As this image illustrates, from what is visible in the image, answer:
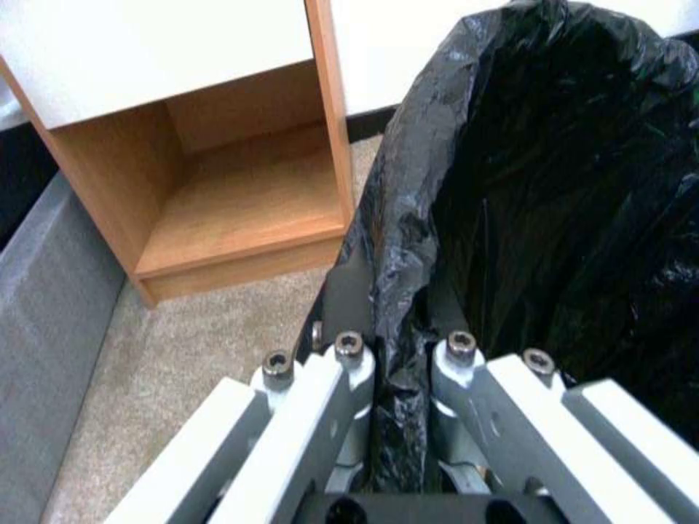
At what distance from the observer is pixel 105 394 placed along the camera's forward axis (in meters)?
0.552

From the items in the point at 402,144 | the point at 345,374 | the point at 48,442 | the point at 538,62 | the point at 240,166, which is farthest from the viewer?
the point at 240,166

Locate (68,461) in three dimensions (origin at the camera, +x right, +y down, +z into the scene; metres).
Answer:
(-0.393, 0.211, 0.494)

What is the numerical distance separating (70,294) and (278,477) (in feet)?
2.108

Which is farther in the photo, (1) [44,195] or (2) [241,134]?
(2) [241,134]

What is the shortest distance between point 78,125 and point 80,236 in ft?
0.479

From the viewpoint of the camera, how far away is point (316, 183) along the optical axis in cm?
66.2

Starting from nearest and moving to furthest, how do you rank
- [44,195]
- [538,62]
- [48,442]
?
[538,62], [48,442], [44,195]

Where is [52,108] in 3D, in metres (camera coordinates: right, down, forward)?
(-0.381, -0.147, 0.452)

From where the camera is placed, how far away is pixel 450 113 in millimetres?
119

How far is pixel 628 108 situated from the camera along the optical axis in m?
0.171

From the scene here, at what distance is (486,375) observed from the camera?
77 mm

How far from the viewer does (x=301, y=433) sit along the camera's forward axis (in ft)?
0.222

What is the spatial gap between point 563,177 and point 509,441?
0.159 meters

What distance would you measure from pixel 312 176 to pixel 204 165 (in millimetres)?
271

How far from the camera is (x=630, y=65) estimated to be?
159 mm

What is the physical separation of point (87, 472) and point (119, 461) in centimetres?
4.6

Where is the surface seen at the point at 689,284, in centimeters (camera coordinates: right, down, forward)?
(17.9, 0.9, 18.5)

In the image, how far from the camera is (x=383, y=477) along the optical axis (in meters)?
0.090

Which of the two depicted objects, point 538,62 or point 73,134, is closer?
point 538,62

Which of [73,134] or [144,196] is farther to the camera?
[144,196]

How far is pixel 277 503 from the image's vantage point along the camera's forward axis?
0.057 metres

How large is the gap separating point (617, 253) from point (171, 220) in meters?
0.685
